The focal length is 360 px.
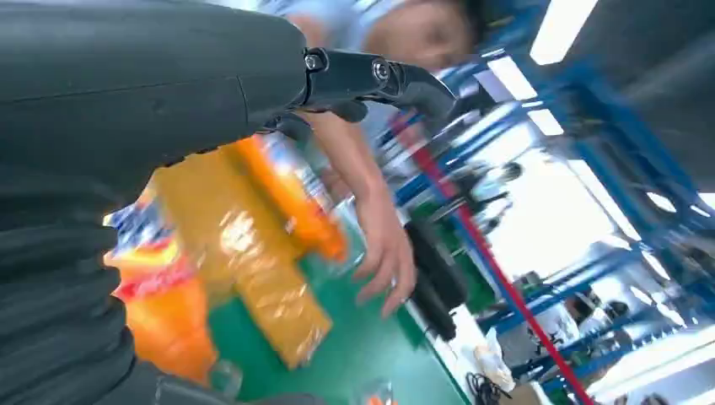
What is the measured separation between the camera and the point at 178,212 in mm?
393

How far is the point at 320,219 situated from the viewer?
52.7 centimetres

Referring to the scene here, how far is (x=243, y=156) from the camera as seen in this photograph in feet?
1.901
